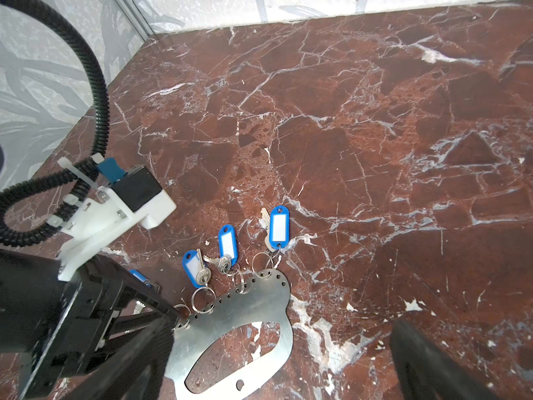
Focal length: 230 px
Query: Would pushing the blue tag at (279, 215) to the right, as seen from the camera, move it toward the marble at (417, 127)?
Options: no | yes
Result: yes
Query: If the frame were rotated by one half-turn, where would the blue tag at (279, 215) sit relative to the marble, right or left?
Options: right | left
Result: right
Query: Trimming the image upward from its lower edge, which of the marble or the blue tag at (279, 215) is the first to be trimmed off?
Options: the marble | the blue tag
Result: the blue tag
